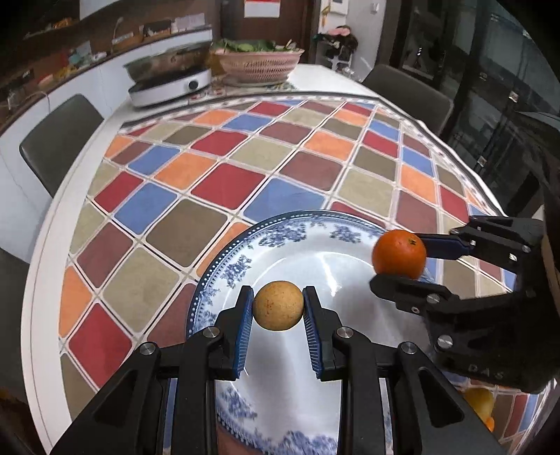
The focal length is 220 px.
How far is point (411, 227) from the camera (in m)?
0.220
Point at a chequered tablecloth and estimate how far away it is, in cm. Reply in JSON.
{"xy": [217, 182], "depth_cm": 24.5}
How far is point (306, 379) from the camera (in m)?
0.132
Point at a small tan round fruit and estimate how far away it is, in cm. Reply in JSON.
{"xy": [278, 305], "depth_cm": 10.2}
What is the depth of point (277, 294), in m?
0.105
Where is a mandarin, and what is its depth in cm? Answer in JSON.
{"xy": [399, 253], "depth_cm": 11.7}
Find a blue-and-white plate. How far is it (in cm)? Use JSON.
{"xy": [335, 255], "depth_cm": 18.9}
